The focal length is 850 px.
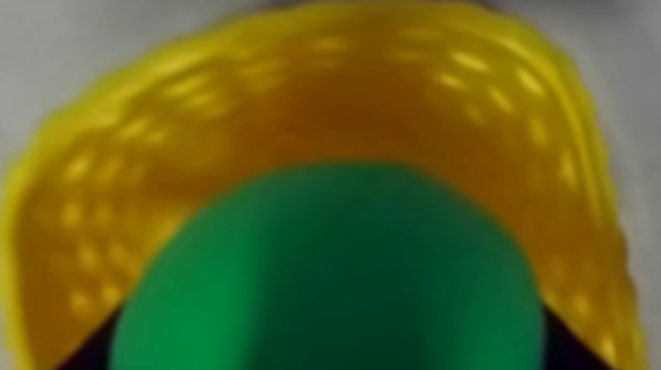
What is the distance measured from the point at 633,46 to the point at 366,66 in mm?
142

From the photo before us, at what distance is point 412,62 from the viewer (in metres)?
0.241

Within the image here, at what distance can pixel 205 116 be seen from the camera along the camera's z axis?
9.91 inches

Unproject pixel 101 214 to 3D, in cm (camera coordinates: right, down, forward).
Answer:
(-7.3, 1.0, 26.1)

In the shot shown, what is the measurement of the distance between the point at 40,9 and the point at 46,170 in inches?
5.13

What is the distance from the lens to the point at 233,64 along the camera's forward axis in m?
0.236

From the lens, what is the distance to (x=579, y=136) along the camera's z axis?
0.237 metres

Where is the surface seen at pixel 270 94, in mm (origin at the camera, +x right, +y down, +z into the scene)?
(-18, -27, 251)

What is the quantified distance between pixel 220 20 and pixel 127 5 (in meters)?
0.040

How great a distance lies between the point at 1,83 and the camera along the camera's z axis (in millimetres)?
338

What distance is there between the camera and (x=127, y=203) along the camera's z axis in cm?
26.7

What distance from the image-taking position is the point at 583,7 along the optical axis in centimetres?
32.7

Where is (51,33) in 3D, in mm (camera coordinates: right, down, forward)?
(-117, -62, 337)

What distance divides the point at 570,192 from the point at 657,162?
100 millimetres

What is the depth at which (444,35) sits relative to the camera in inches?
9.09

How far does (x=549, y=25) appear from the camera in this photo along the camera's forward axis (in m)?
0.328
